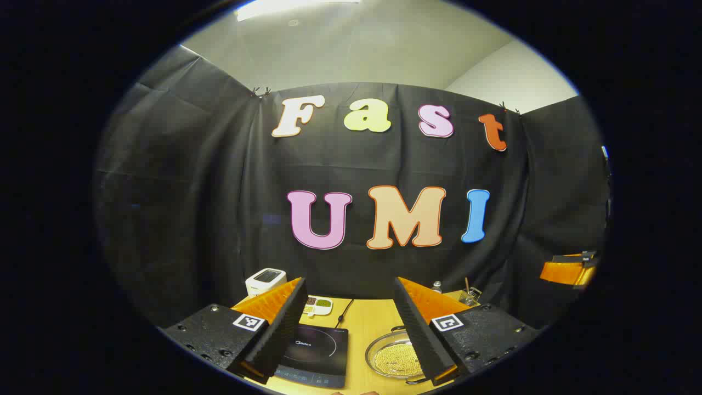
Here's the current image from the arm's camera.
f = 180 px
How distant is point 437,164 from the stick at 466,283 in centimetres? 72.4
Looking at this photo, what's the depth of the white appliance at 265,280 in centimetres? 58.2
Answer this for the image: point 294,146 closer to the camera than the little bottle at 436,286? no
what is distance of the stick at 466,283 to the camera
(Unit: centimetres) 68.7
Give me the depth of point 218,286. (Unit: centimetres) 58.3
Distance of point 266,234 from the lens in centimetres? 76.6
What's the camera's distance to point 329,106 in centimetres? 77.3
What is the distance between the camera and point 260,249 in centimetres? 76.4
